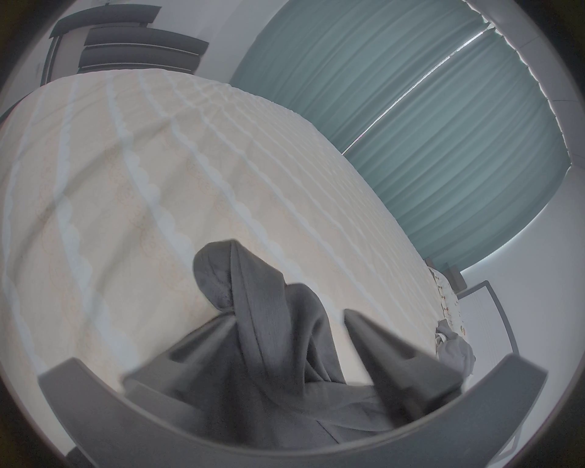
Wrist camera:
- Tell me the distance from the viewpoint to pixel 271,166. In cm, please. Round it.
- The estimated depth of pixel 271,166 from the camera is 26 cm.
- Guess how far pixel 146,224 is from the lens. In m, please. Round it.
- From the viewpoint of this photo, pixel 146,224 is 0.10 m away.
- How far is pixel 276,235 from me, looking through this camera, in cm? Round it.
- Pixel 276,235 lies at roughly 18 cm from the camera.
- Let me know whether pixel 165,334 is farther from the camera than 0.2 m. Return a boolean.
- False
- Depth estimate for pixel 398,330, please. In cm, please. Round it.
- The depth of pixel 398,330 is 24 cm.
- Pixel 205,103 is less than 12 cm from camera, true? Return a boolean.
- False
